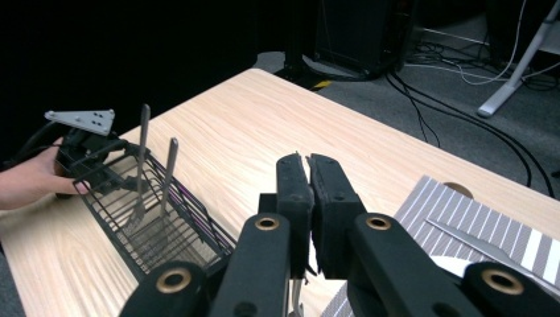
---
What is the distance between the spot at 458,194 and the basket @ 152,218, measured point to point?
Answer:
About 46.6 cm
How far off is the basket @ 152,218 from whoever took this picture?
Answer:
About 42.8 cm
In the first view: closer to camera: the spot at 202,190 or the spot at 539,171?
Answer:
The spot at 202,190
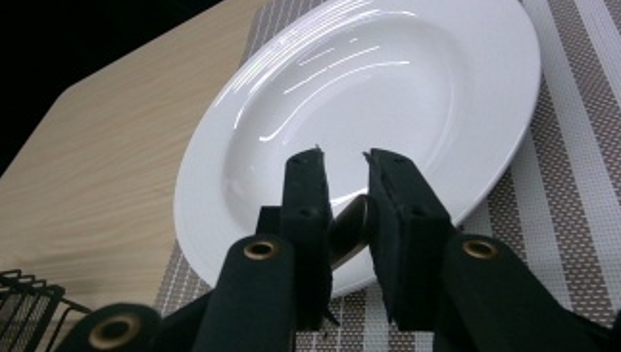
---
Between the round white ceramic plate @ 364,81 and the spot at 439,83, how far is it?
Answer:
About 5.7 cm
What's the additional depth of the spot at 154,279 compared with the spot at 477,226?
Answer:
About 10.6 cm
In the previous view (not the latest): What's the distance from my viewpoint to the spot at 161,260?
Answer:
About 38.2 cm
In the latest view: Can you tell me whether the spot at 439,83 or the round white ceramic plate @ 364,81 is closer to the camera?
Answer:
The spot at 439,83
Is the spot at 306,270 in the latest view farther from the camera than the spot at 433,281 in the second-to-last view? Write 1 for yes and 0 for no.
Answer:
1
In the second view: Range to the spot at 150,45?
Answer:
About 60.7 cm
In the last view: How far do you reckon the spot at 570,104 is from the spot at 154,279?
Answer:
About 26.6 cm
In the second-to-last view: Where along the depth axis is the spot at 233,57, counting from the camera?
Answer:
About 160.3 cm
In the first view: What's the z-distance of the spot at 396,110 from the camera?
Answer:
About 160.1 cm
